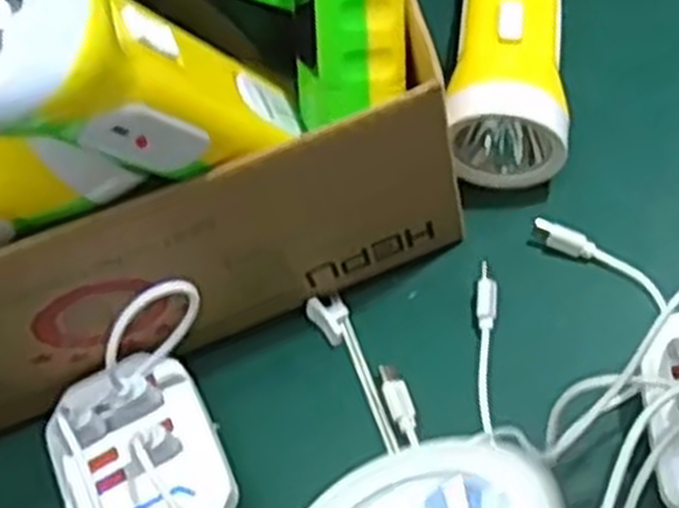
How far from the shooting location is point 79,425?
0.348 meters

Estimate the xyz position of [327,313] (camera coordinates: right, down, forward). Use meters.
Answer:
(-0.004, 0.023, 0.391)

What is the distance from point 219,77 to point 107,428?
13.5cm

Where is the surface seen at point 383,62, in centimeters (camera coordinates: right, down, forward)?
(1.5, -6.4, 31.8)

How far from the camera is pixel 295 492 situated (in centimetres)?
36.9

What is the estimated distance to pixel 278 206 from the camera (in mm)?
329

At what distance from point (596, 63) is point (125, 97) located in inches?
9.86

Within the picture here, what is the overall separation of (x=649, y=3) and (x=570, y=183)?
0.108 m

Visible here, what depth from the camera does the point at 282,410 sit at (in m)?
0.385

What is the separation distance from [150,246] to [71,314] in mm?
46

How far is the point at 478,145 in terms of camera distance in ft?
1.281

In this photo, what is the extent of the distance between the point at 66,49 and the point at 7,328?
145mm

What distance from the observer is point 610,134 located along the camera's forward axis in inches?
16.15

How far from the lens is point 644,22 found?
1.420 feet

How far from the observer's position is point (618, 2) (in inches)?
17.34

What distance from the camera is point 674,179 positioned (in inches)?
15.50

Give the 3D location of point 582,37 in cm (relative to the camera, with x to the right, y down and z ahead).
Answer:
(11.3, -10.1, 43.4)

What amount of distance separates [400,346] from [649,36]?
0.611ft
